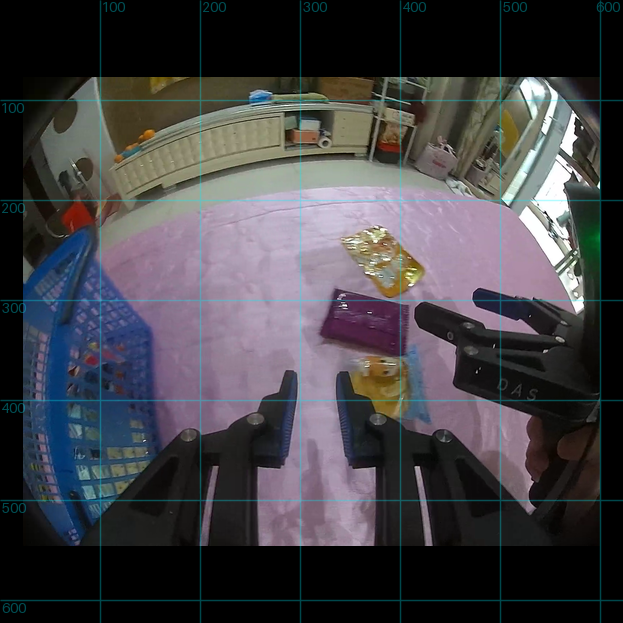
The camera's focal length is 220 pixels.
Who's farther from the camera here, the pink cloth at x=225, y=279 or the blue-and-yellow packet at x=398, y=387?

The pink cloth.

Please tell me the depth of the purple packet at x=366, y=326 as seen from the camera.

0.190 m.

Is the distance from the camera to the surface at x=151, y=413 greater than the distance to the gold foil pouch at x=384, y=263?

No.

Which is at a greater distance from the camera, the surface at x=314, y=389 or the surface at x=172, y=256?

The surface at x=172, y=256.

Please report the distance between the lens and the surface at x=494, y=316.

0.218 m.

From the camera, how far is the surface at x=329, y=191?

0.300 m.

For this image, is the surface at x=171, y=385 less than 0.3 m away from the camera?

Yes.

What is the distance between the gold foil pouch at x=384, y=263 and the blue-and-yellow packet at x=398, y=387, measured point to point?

0.136 m.

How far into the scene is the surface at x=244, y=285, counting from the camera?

0.217 m.

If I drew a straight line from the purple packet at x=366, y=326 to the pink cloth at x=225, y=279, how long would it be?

0.151 m.

